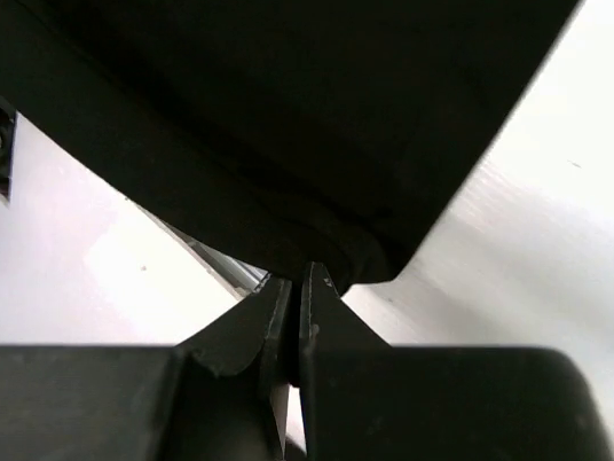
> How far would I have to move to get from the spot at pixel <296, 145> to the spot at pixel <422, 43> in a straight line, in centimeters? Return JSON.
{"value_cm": 9.0}
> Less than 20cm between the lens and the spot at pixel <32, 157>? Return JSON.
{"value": false}
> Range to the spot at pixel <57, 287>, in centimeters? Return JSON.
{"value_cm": 45.6}
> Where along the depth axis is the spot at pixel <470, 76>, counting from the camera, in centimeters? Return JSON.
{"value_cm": 20.5}
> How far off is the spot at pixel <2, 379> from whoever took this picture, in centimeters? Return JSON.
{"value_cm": 3.5}
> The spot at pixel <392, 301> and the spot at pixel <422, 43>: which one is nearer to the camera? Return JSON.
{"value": "spot at pixel <422, 43>"}
